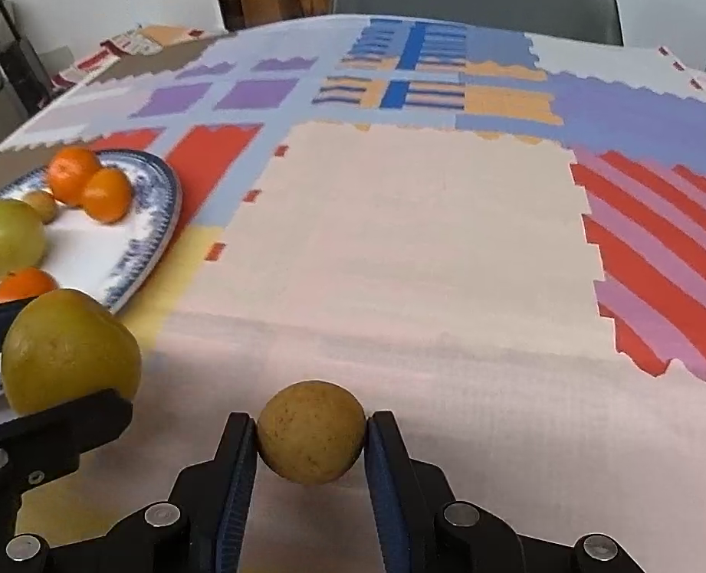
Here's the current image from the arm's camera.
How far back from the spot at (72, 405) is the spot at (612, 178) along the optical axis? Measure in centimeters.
Roughly 14.8 centimetres.
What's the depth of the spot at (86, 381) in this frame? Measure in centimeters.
Roughly 11.7 centimetres.
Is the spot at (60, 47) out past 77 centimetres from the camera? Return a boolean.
True
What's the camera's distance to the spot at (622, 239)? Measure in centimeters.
Roughly 21.9 centimetres.
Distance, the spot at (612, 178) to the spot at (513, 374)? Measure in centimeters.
Roughly 16.6 centimetres.
